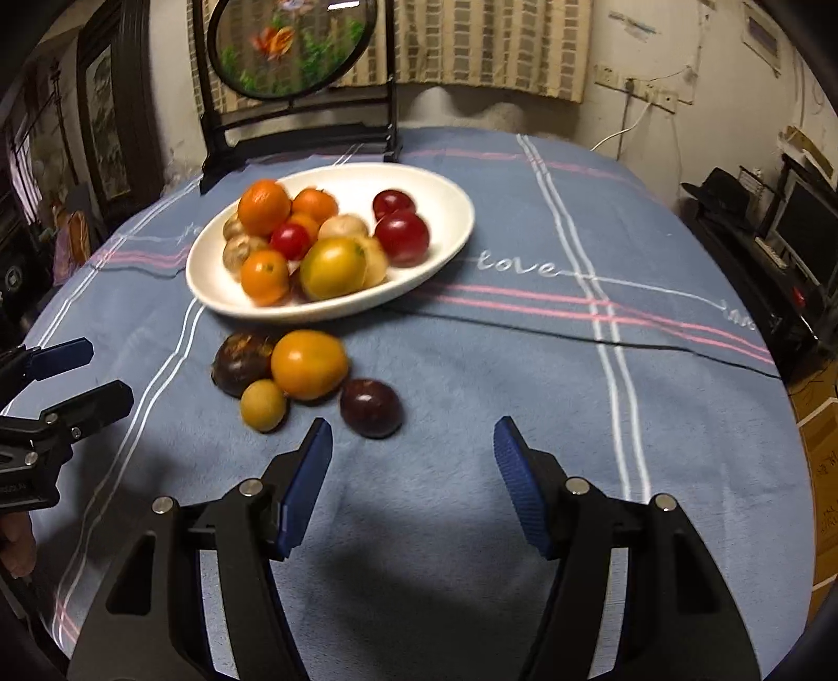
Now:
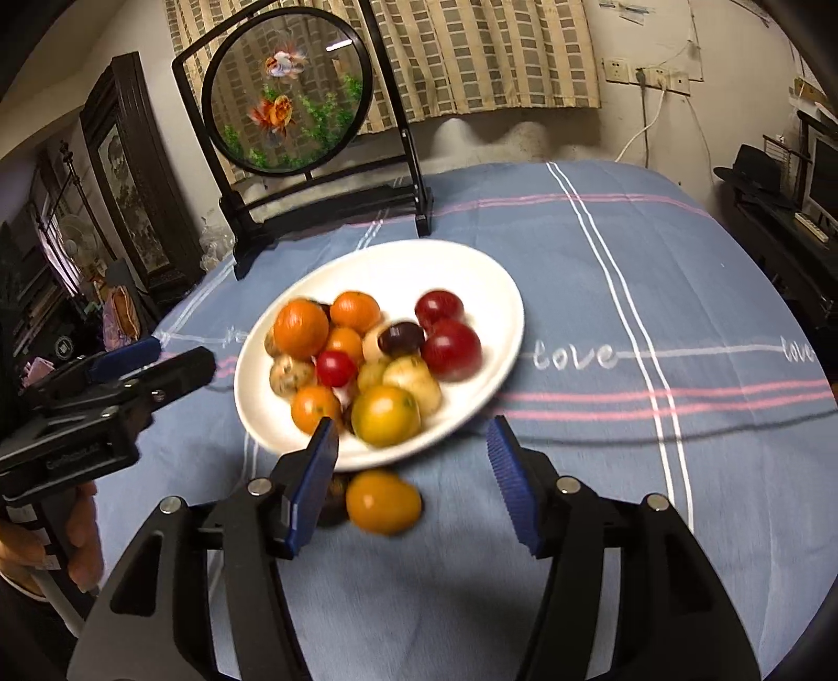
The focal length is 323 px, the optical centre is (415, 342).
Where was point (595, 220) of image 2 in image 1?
[552, 178]
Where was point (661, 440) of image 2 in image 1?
[600, 341]
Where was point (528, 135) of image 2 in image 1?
[505, 115]
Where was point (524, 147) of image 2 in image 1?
[499, 126]
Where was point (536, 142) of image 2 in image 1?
[511, 123]
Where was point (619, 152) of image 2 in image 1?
[591, 146]
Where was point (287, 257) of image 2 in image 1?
[254, 176]
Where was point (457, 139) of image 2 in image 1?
[436, 106]
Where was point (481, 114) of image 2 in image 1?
[464, 88]
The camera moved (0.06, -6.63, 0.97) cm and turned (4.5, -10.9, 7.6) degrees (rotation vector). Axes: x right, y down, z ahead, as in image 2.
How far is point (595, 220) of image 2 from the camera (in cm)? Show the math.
Match in image 1: (552, 178)
Lens distortion: too large to triangulate
Depth by eye: about 32.9 cm
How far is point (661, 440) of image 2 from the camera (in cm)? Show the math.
Match in image 1: (600, 341)
Lens distortion: too large to triangulate
Depth by eye: about 15.0 cm
